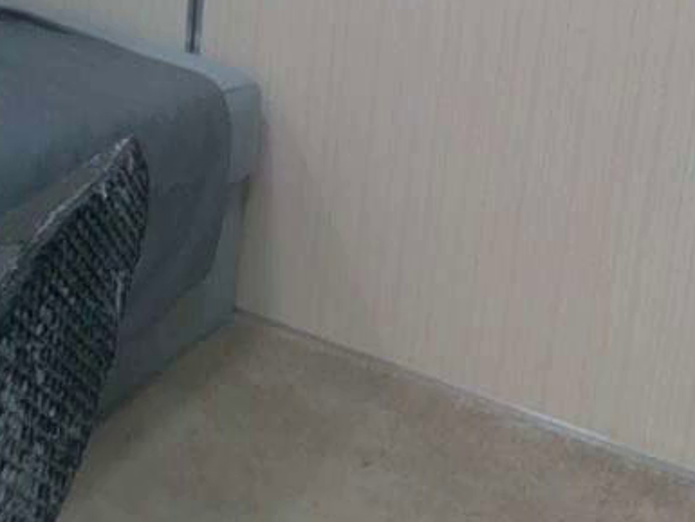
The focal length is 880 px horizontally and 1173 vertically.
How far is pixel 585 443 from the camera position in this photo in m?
1.260

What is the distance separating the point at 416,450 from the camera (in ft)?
3.897

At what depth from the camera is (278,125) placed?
1.368m

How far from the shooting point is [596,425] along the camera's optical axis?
1266mm

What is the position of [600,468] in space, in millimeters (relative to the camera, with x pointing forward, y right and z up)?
(1209, 350, -215)

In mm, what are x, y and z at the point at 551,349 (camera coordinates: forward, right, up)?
(1264, 296, -96)

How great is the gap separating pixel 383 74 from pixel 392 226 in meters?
0.174

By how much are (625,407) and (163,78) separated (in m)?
0.729

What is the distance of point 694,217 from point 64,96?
796 millimetres

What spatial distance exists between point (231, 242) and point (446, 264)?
0.341 metres

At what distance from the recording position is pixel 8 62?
1.135 meters

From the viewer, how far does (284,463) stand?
1.128 meters

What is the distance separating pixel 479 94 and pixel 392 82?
0.433ft

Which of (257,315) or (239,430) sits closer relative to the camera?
(239,430)

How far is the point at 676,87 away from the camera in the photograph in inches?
42.88

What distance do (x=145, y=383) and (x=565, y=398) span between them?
58.9 cm

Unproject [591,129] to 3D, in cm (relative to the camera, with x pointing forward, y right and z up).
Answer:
(115.5, 32.9, 13.2)

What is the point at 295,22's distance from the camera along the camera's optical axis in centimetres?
131.4

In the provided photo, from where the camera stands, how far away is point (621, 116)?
113.2cm

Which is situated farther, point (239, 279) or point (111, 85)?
point (239, 279)
